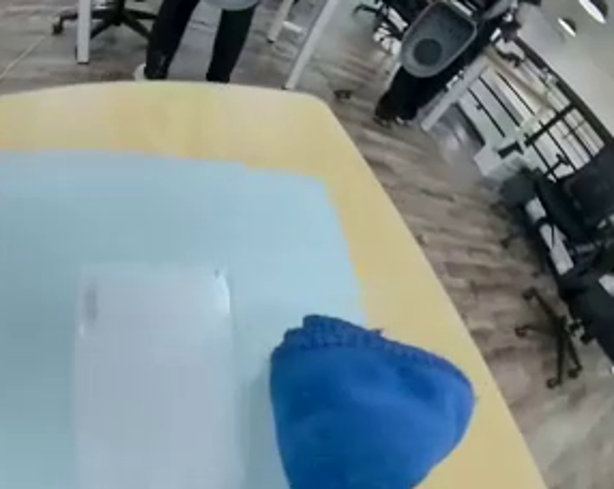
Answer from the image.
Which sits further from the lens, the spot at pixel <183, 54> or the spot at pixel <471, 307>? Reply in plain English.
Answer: The spot at pixel <183, 54> is further away.
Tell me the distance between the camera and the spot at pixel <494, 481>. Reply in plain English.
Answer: 0.17 meters or so.
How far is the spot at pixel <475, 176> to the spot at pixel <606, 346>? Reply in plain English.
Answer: Around 1.72 meters.
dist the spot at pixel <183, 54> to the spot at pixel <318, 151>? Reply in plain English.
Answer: It comes to 2.02 meters.
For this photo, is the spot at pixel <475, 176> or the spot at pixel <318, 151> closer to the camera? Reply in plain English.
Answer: The spot at pixel <318, 151> is closer.
